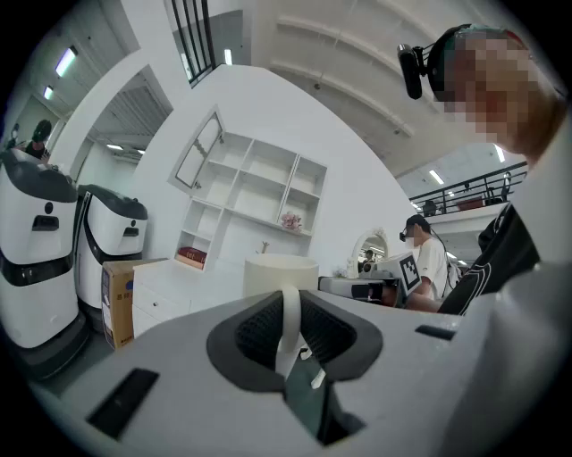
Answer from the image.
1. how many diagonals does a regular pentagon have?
a regular pentagon has five diagonals.
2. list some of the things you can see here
mug, gripper, shelves, cardboard box, two robots, people, mirror
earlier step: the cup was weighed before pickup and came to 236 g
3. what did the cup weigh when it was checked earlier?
236 g
4. What's the distance to the shelf at pixel 260,193 from the camera position? Tell me briefly.
4.0 feet from the camera.
5. Tell me: the spot at pixel 309,108 or the spot at pixel 190,254, which is nearer the camera? Tell me briefly.
I'd say the spot at pixel 190,254.
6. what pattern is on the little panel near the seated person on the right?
black and white square marker pattern
7. Tell me if the spot at pixel 178,153 is nearer to the camera than 9 feet.
Yes
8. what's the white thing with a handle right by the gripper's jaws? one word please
mug
